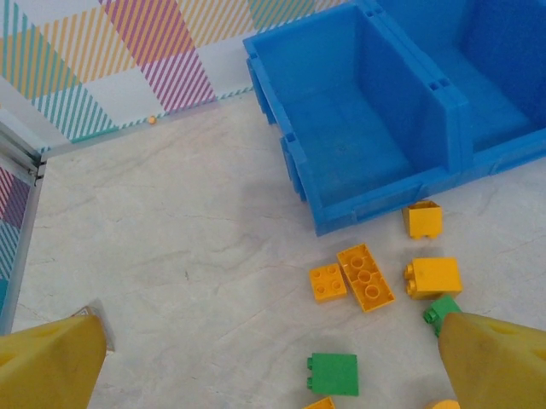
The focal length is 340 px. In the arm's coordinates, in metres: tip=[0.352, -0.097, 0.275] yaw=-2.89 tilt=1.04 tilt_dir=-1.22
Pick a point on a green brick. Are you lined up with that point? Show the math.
Green brick: pixel (334, 377)
Going straight down, the gripper lands at: (316, 390)
Offset right in the picture ≈ 0.017 m
Offset up in the picture ≈ 0.009 m
Picture right, in the arm's axes = (cos(yaw), sin(yaw)) = (cos(-2.89), sin(-2.89)) = (-0.969, -0.249)
Picture up, in the arm's axes = (-sin(yaw), cos(yaw)) = (0.249, -0.969)
Move = offset right · picture right + offset up · picture up = 0.017 · (-0.969, -0.249) + 0.009 · (0.249, -0.969) = (-0.014, -0.013) m
New position = tip + move = (0.352, -0.097) + (-0.014, -0.013) = (0.338, -0.110) m
Distance to move = √((-0.014)² + (-0.013)²) = 0.019 m
Lined up (within 0.02 m)? 0.019 < 0.02, so yes
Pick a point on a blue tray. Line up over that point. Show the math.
Blue tray: pixel (386, 131)
Going straight down, the gripper lands at: (316, 390)
Offset right in the picture ≈ 0.112 m
Offset up in the picture ≈ 0.286 m
Picture right, in the arm's axes = (cos(yaw), sin(yaw)) = (cos(-2.89), sin(-2.89)) = (-0.969, -0.249)
Picture up, in the arm's axes = (-sin(yaw), cos(yaw)) = (0.249, -0.969)
Move = offset right · picture right + offset up · picture up = 0.112 · (-0.969, -0.249) + 0.286 · (0.249, -0.969) = (-0.037, -0.305) m
New position = tip + move = (0.352, -0.097) + (-0.037, -0.305) = (0.315, -0.402) m
Distance to move = √((-0.037)² + (-0.305)²) = 0.307 m
Lined up to begin with (within 0.02 m)? 0.307 ≥ 0.02, so no
